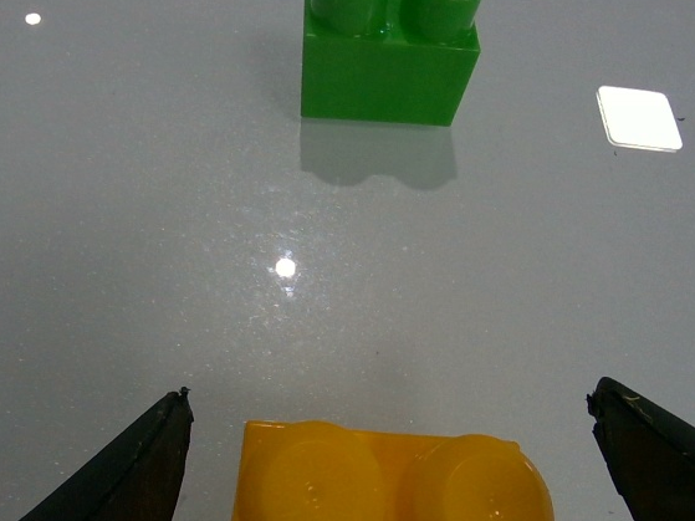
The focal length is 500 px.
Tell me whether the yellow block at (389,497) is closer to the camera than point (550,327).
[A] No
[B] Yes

B

